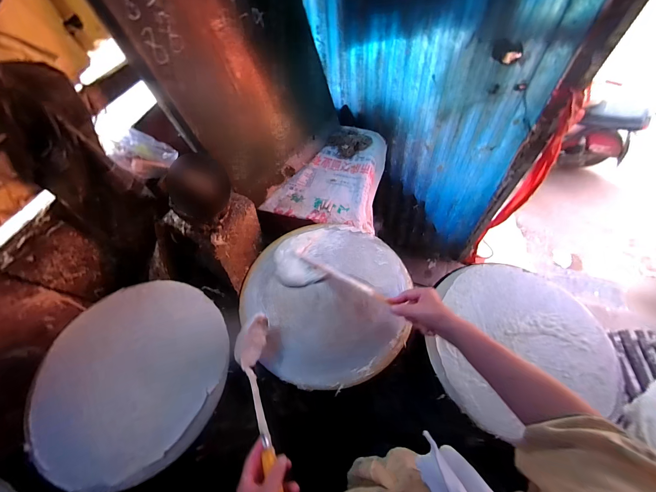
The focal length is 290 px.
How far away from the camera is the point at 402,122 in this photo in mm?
1069

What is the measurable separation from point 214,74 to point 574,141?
7.833 ft

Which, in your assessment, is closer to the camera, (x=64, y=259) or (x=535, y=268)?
(x=64, y=259)

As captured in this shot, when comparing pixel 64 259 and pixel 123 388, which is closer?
pixel 123 388

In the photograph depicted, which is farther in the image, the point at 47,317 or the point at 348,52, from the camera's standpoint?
the point at 348,52

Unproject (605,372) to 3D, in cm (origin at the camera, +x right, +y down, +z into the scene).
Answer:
(56.0, 25.5, 59.0)

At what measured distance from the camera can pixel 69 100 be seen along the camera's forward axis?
2.058 feet

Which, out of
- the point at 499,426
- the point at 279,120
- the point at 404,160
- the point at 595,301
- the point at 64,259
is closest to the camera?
the point at 499,426

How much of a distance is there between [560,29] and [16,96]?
45.87 inches

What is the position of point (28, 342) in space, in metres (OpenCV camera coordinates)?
(-0.793, 0.256, 0.774)

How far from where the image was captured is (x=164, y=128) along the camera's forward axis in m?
0.872

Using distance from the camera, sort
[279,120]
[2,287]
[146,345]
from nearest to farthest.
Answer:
[146,345], [2,287], [279,120]

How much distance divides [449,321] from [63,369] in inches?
28.71

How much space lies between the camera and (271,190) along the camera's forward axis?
984 mm

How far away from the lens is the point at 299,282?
2.126 ft

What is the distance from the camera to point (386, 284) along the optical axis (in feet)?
2.158

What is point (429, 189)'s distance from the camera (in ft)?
4.130

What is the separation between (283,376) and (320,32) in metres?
0.996

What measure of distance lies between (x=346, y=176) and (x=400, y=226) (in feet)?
2.013

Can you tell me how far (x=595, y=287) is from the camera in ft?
5.738

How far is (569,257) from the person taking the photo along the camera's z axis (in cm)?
200.5

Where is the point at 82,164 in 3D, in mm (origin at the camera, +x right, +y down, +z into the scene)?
(-546, -182, 649)

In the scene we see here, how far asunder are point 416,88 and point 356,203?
41.5cm
